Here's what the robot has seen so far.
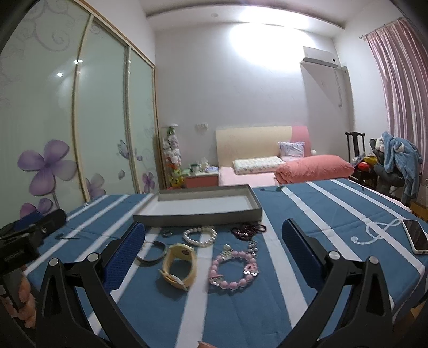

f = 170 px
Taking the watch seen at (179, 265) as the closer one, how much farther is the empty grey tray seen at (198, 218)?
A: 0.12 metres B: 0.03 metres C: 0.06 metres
A
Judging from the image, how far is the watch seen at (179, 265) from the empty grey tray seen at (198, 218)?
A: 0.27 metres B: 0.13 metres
B
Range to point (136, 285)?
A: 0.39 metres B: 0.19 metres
B
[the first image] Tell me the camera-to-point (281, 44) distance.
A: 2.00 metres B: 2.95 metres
A
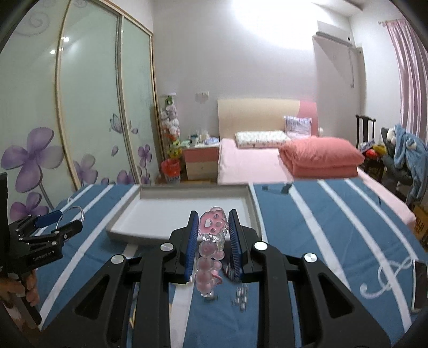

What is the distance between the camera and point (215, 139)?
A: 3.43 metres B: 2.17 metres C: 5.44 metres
B
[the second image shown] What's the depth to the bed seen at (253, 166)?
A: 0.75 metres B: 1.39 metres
B
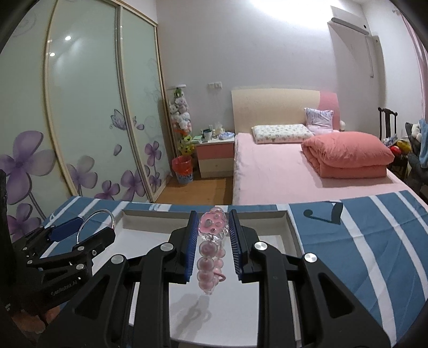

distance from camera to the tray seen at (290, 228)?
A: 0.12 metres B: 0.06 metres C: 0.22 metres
C
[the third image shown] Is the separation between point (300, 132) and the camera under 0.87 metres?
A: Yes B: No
B
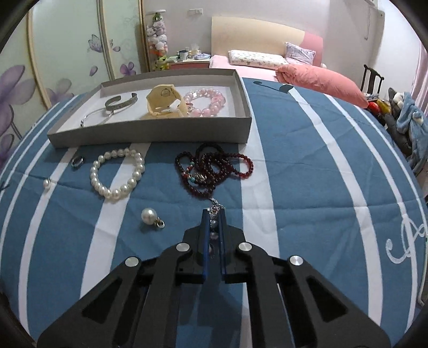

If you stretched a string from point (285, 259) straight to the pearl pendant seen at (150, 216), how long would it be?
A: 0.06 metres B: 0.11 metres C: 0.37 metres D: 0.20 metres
B
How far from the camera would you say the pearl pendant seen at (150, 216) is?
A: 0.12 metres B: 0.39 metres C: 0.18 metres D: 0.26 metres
A
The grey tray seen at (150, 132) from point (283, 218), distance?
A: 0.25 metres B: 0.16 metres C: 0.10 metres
B
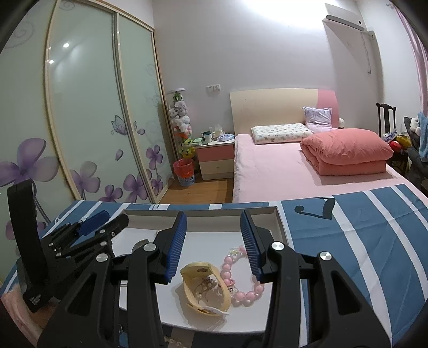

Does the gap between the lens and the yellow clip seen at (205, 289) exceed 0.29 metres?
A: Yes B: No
B
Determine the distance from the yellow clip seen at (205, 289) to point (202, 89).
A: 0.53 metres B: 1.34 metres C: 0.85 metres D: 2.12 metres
D
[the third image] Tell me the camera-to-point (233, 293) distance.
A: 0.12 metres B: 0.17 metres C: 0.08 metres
B
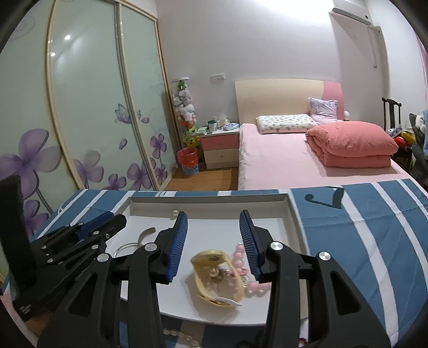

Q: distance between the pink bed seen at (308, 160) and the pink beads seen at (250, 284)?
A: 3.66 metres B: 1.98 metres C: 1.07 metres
C
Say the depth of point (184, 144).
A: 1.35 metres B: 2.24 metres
B
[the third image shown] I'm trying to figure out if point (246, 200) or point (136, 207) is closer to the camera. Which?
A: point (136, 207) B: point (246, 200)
A
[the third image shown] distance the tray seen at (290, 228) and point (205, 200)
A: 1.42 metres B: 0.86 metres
A
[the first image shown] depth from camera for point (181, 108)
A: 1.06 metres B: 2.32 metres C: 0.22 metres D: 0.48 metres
B
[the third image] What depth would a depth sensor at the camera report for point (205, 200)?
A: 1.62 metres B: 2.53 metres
A
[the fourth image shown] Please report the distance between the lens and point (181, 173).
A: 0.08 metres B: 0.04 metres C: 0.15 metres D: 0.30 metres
C
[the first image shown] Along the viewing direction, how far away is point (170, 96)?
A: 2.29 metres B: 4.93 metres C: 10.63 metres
A
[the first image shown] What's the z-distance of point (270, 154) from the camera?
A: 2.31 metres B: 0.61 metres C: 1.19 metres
A
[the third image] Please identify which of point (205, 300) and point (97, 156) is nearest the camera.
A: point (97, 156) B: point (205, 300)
B
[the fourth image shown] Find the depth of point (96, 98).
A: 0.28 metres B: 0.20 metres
A
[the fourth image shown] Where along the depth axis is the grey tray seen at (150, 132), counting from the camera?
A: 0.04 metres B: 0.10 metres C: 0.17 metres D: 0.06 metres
C
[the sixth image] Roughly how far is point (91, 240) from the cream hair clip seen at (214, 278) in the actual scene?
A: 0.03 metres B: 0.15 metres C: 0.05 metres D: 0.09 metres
B
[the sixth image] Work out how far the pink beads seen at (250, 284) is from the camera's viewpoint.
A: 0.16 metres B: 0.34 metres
A
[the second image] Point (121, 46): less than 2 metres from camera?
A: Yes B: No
A
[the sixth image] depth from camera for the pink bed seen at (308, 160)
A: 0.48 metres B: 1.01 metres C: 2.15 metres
B
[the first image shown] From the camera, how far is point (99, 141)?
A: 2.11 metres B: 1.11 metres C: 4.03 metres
B
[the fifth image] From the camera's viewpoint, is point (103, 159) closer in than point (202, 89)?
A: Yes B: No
A
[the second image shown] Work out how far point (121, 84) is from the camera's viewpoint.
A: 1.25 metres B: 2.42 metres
A
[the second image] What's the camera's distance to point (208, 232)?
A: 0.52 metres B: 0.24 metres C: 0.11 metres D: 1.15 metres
C
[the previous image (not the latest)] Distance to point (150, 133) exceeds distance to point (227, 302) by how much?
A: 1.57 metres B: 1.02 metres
A
